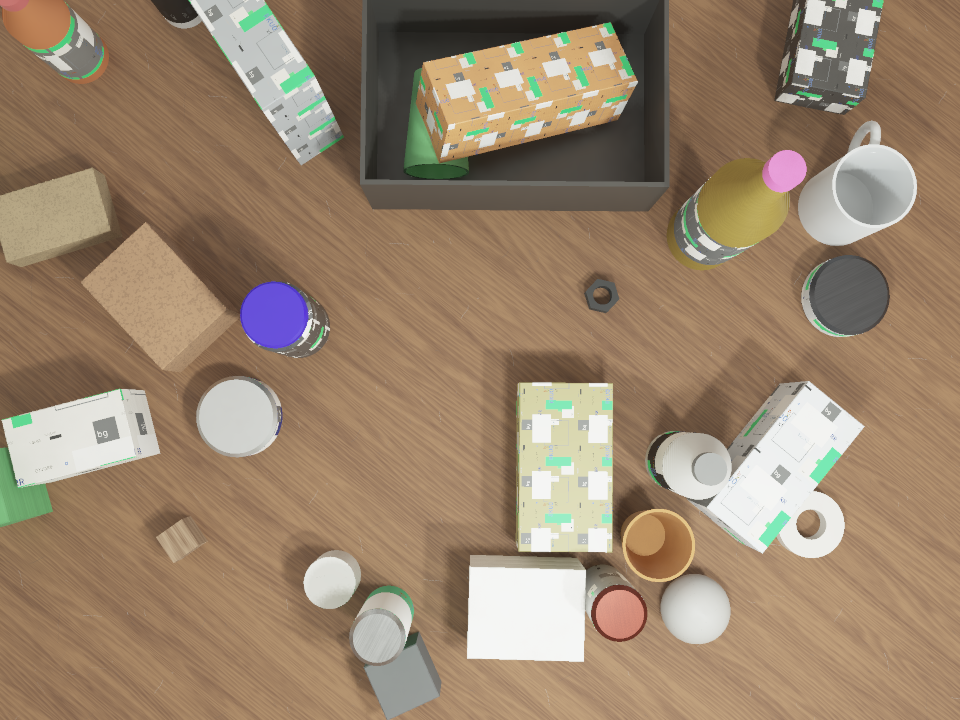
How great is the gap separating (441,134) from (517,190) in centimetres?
9.2

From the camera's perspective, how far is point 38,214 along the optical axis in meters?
1.053

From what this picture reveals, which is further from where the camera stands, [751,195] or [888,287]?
[888,287]

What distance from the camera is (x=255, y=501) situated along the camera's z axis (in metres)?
1.075

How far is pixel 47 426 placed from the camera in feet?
3.280

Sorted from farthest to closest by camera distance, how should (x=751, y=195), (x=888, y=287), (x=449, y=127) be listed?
(x=888, y=287) → (x=449, y=127) → (x=751, y=195)

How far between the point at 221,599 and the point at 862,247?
0.788 m

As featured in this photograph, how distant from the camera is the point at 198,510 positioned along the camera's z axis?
1074 millimetres

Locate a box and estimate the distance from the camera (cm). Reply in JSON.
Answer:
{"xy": [779, 462], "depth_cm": 98.4}

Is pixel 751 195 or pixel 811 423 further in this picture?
pixel 811 423

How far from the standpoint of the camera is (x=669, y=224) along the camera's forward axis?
1.084m

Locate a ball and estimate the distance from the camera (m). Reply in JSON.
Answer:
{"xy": [695, 609], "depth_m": 1.002}

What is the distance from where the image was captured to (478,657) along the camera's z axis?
98.4 centimetres

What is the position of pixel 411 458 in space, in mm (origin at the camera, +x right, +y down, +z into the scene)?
(-74, 106, 1078)

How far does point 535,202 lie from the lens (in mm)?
1050

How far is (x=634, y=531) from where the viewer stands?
1.071 m

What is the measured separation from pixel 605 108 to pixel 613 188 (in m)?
0.108

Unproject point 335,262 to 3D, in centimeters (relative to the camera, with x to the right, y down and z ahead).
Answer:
(-15.7, -10.6, 108.8)

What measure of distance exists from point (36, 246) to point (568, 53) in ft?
1.921
